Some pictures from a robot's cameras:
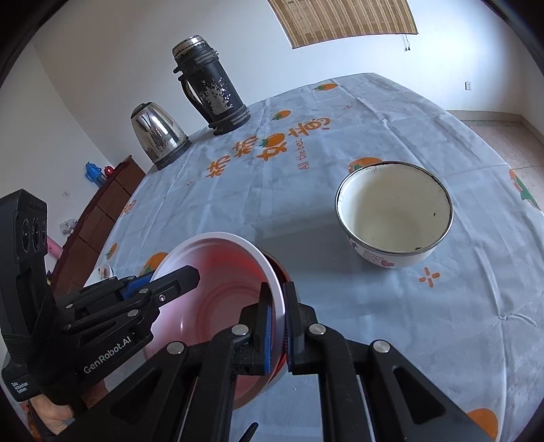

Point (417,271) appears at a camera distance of 15.4 cm.
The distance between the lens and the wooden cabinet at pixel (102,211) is 160.8 cm.
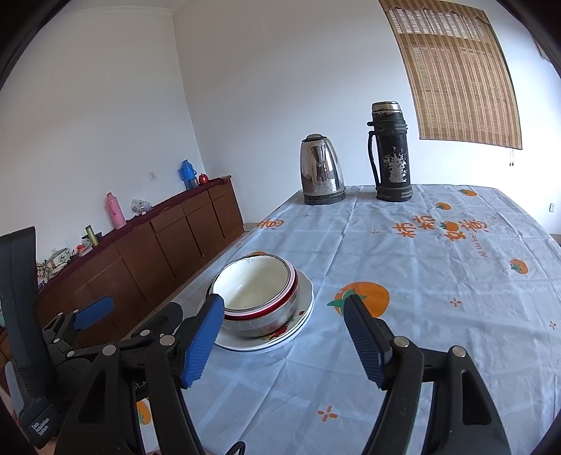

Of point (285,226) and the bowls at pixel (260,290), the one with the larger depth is point (285,226).
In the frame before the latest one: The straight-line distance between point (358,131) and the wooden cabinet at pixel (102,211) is 231.6 cm.
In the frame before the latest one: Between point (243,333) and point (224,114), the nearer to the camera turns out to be point (243,333).
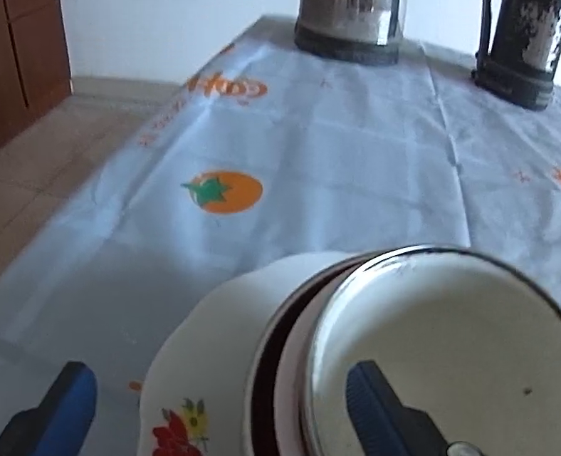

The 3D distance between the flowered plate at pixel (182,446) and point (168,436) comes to 0.6 cm.
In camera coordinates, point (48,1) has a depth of 183.0 cm.
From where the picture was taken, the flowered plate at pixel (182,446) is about 13.6 cm away.
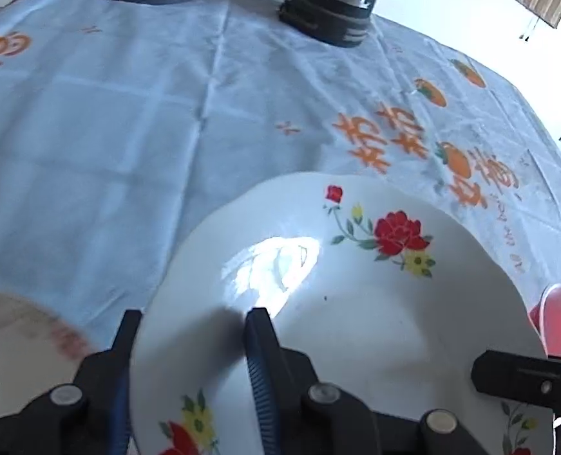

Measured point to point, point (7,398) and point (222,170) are 21.3 cm apart.
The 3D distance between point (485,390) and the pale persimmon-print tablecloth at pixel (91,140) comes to 29.6 cm.
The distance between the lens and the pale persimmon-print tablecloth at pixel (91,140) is 26.7 cm.
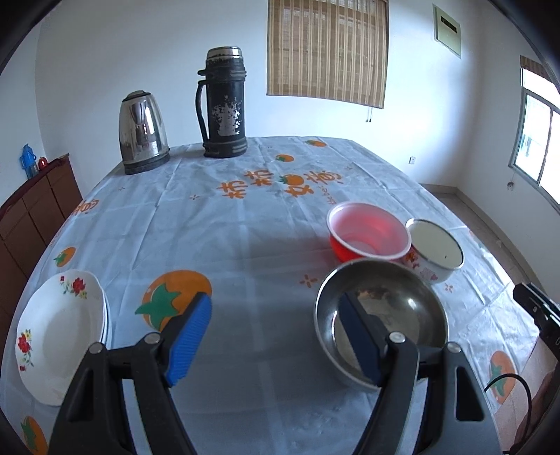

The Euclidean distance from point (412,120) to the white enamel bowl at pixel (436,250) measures 240.1 cm.
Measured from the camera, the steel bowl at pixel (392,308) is 17.5 cm away.
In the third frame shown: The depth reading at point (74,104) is 219.5 cm.
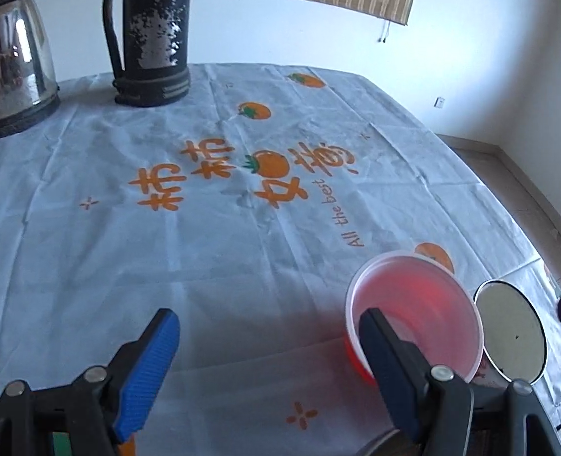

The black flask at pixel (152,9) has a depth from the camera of 31.8 cm.
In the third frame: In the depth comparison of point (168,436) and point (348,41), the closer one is point (168,436).
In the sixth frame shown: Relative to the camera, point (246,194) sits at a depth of 31.6 cm.
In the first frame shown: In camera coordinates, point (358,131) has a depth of 31.4 cm.
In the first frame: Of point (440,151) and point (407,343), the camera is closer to point (407,343).
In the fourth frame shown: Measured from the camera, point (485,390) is 14.6 cm away.
